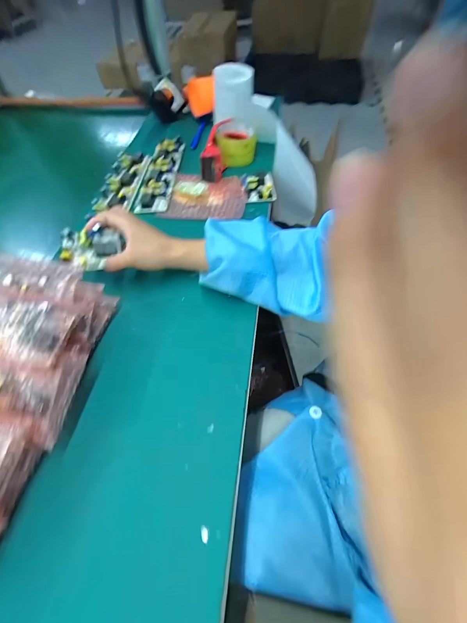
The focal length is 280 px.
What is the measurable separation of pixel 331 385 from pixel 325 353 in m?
0.746

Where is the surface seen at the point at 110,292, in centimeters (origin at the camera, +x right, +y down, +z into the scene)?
(-18.2, -2.7, 41.6)

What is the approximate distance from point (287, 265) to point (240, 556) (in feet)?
1.295

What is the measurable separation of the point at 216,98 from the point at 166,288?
53.9 cm

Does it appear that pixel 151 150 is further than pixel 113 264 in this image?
Yes

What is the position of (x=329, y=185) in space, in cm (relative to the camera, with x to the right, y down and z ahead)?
(53.9, -70.3, 157.4)

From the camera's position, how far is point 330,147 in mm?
1494

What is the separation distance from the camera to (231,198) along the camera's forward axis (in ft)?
1.743

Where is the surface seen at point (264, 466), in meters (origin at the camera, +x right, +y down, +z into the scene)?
(0.046, 0.233, 0.422)

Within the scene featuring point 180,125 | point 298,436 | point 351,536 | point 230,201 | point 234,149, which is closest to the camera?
point 351,536

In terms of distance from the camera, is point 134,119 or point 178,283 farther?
point 134,119

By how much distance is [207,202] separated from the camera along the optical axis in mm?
521

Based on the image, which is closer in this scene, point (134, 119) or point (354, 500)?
point (354, 500)

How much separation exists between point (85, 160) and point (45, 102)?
0.598 feet

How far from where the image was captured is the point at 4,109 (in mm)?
906

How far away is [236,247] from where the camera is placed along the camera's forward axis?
0.372m

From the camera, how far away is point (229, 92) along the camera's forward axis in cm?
65.1

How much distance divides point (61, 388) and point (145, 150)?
0.750 m

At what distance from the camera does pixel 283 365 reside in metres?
1.001

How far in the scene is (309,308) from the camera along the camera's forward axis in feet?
1.288

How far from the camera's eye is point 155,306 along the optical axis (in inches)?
16.70

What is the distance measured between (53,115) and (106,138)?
17.0 centimetres

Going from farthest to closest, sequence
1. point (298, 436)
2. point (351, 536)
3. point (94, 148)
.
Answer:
point (94, 148), point (298, 436), point (351, 536)
